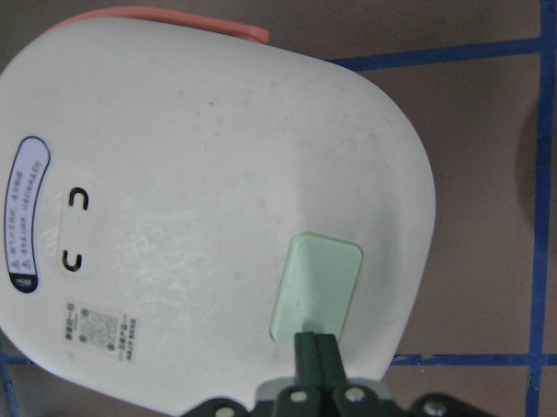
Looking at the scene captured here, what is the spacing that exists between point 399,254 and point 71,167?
0.405 ft

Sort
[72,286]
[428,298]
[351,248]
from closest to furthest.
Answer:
[351,248] < [72,286] < [428,298]

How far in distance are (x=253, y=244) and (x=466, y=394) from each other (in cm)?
29.1

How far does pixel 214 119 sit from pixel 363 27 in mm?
200

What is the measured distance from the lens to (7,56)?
350 mm

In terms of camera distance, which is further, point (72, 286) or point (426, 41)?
point (426, 41)

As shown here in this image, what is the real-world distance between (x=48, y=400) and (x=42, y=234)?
0.342 metres

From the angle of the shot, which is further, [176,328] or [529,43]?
[529,43]

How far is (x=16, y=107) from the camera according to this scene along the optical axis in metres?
0.158

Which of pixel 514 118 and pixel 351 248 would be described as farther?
pixel 514 118

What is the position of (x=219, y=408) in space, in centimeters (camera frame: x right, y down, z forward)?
(-1.5, 4.9, 10.6)

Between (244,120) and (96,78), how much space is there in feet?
0.184

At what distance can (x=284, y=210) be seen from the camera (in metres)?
0.147

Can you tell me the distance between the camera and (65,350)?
177mm

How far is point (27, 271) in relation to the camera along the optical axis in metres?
0.170

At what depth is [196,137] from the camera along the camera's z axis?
14.7 cm

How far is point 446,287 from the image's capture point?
330 mm

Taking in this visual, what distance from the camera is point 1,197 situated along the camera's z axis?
0.165 m

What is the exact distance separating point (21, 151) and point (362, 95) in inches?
4.98

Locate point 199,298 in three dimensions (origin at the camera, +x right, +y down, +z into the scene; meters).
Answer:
(-0.029, 0.034, 0.160)

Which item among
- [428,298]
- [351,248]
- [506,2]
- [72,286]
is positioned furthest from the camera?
[428,298]

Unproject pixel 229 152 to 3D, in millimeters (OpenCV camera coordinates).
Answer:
(-17, -19, 146)

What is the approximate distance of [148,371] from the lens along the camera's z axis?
17.3 cm
